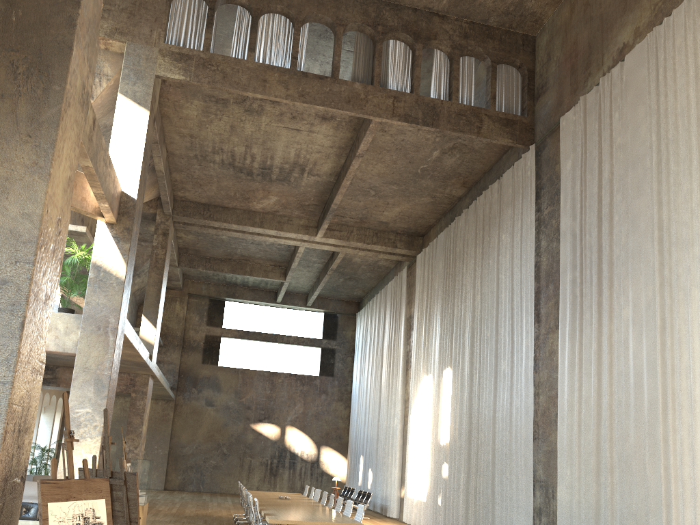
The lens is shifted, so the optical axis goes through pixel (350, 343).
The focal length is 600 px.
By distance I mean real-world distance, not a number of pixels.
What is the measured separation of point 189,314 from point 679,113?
22.5 meters

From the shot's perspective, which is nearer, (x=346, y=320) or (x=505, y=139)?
(x=505, y=139)

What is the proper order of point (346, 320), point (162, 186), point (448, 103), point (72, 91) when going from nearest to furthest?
1. point (72, 91)
2. point (448, 103)
3. point (162, 186)
4. point (346, 320)

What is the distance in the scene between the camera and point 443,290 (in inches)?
679

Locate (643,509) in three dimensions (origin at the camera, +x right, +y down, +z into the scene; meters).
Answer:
(4.12, 2.32, 8.42)

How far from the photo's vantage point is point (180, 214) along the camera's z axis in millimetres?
18585

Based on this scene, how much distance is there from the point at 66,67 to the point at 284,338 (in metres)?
24.1

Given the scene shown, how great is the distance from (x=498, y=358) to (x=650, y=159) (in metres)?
5.43

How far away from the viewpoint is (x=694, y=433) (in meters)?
7.61

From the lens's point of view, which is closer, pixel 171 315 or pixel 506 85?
pixel 506 85

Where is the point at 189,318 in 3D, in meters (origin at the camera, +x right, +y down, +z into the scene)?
(-7.33, -1.17, 27.47)

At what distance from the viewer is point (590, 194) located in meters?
10.5

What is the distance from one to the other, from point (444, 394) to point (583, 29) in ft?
29.6

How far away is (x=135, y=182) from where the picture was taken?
11088 mm

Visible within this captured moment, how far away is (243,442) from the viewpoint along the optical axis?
27.0m

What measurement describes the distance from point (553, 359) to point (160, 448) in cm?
1931

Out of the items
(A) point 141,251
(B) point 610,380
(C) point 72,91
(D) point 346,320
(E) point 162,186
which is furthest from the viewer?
(D) point 346,320

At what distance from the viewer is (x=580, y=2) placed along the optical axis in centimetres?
1189

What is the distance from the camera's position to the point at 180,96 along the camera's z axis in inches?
519

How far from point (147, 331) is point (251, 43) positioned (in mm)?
8970

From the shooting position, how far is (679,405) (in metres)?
7.91

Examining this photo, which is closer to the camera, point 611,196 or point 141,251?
point 611,196

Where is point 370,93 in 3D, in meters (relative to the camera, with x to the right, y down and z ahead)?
(0.42, -5.20, 12.48)
